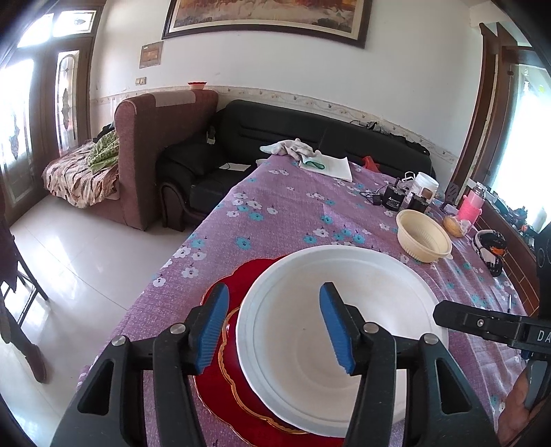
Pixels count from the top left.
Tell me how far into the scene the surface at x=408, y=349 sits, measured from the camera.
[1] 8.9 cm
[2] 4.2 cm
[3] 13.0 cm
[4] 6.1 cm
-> 4
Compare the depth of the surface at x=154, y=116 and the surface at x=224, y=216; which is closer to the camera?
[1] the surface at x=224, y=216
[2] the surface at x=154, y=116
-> 1
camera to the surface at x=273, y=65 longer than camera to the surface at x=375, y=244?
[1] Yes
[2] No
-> 1
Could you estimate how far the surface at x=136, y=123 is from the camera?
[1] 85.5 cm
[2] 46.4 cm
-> 1
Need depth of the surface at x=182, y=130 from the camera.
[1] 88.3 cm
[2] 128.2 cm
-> 2
